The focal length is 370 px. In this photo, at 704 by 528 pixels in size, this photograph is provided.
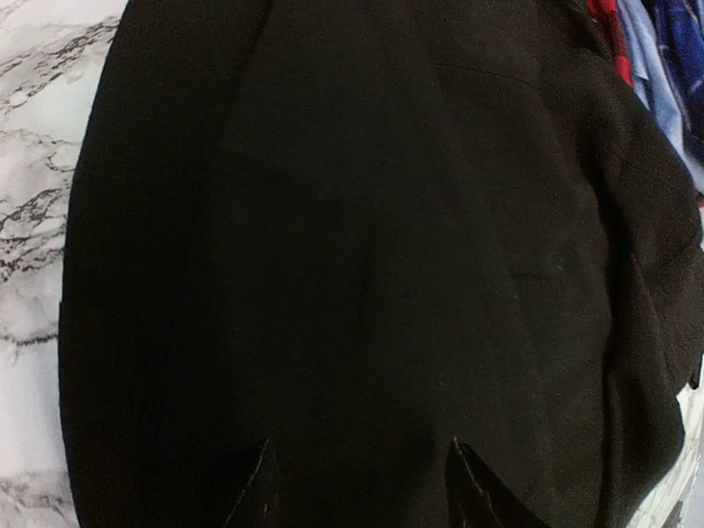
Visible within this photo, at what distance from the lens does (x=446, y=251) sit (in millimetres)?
121

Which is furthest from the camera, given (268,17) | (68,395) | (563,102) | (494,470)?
(563,102)

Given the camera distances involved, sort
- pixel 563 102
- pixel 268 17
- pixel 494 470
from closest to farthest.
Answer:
pixel 268 17 → pixel 494 470 → pixel 563 102

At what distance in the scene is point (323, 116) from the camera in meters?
0.10

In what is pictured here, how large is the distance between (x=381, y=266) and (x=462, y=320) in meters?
0.04

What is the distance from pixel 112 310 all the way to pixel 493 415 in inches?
5.21

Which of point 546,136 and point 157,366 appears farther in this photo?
point 546,136

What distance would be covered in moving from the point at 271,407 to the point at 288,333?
0.02 m

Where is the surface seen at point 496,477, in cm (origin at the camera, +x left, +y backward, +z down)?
(-3.1, -7.0, 4.6)

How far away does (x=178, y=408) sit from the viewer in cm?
8.5

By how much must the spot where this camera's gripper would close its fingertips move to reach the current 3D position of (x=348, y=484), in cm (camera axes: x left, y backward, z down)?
(0.4, -1.0, 1.3)

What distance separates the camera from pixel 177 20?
0.09 meters

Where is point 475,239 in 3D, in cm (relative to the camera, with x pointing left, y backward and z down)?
(-4.1, -12.7, -1.1)

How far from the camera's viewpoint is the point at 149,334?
8.4 centimetres

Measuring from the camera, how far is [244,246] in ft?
0.31

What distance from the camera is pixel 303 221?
9.9cm

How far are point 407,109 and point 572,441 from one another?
0.598 feet

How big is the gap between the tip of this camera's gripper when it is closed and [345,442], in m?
0.01

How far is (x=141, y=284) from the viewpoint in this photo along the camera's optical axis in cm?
8.4

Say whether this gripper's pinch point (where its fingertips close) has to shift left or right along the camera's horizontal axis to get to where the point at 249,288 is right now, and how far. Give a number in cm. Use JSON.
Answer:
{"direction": "left", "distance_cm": 3.0}

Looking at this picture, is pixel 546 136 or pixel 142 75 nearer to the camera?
pixel 142 75

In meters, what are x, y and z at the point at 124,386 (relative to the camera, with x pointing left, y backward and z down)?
(0.060, -0.080, 0.030)

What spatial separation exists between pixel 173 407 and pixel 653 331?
24.2 centimetres

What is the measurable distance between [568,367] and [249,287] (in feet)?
0.50

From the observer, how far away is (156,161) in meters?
0.09

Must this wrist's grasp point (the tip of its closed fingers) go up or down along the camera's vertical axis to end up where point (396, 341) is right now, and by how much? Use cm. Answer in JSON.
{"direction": "up", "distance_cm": 3.2}

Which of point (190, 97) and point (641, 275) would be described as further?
point (641, 275)
